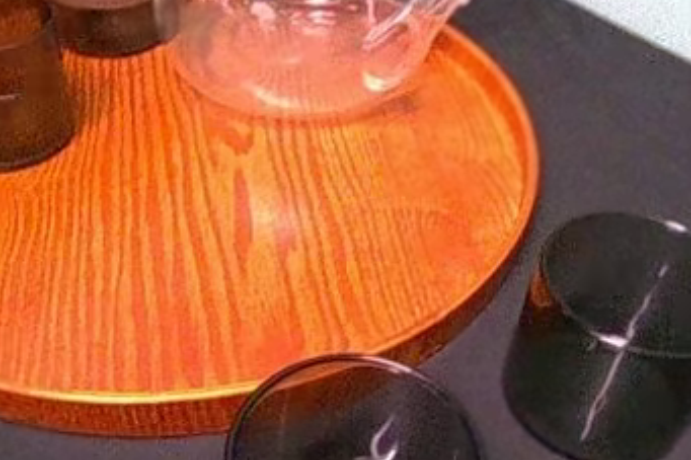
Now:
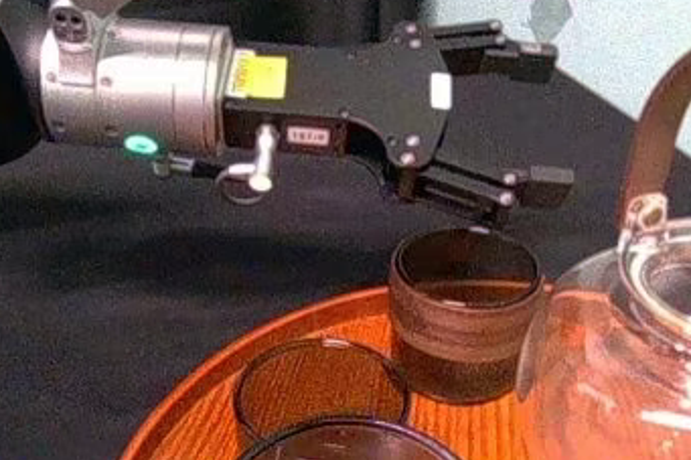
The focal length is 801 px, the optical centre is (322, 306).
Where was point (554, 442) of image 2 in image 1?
[193, 49]
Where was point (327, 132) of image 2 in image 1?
out of view
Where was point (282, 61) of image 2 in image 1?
out of view
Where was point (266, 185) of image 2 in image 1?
out of view
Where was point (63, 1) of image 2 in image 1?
out of view
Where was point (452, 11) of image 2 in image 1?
out of view
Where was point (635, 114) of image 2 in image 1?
out of view
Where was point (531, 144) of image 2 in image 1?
out of view
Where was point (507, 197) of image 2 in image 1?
out of view
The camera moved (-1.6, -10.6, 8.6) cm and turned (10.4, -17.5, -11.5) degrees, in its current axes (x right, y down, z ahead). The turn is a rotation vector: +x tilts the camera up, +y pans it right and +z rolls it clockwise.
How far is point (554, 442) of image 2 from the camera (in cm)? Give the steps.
In image 1: (193, 49)
Lens distortion: small
With the camera's turn undone = (193, 49) rotated by (-10.4, 17.5, 11.5) degrees = (477, 206)
Disparity in y = 206 - 442 = -236 px
Pixels from centre = 206 - 306 = -100 px
Depth = (focal length * move down - pixels from centre * move ahead) / disparity = (801 * (-10.6) - (-100) * 8.6) / (-236) = (-8490.6 - (-860)) / (-236) = -7630.6 / (-236) = 32.3 cm
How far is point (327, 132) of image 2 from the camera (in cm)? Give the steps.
In image 1: out of view, so can't triangulate
Depth by eye: about 34.9 cm
